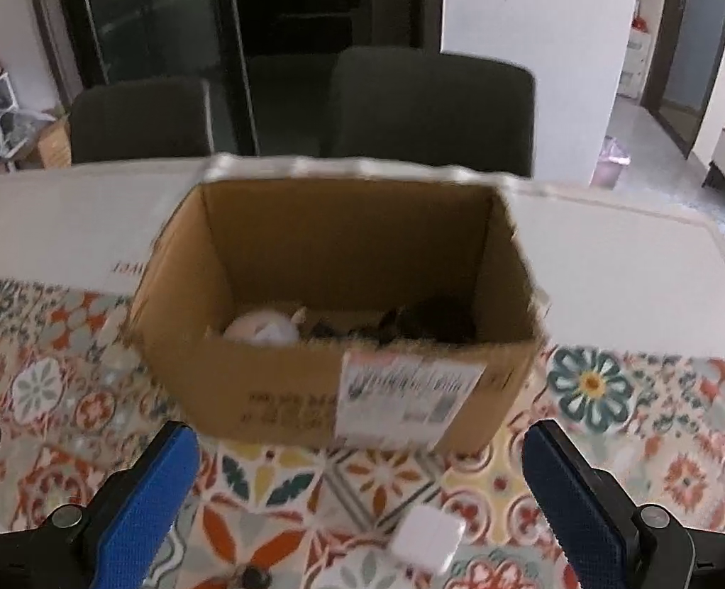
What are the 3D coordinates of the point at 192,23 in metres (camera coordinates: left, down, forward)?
(0.636, -1.026, 1.329)

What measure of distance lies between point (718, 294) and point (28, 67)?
2.362m

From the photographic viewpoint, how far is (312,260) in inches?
14.65

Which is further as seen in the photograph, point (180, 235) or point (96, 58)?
point (96, 58)

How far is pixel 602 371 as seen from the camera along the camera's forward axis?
37.0cm

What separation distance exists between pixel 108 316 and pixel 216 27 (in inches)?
54.60

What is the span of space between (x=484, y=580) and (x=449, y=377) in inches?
6.59

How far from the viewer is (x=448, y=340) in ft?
1.162

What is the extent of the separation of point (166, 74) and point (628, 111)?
3094mm

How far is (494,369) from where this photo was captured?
22.1cm

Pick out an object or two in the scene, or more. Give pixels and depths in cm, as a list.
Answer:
- patterned tabletop (673, 456): 30.3 cm

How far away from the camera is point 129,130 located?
0.696 metres

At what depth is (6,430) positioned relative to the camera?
328 mm

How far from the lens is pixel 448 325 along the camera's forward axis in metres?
0.365

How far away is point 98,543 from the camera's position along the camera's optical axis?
61mm

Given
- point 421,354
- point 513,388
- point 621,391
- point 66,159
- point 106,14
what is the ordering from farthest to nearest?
1. point 66,159
2. point 106,14
3. point 621,391
4. point 513,388
5. point 421,354

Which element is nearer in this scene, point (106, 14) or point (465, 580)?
point (465, 580)

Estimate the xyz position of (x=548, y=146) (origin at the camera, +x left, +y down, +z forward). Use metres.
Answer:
(-0.652, -0.524, 1.381)
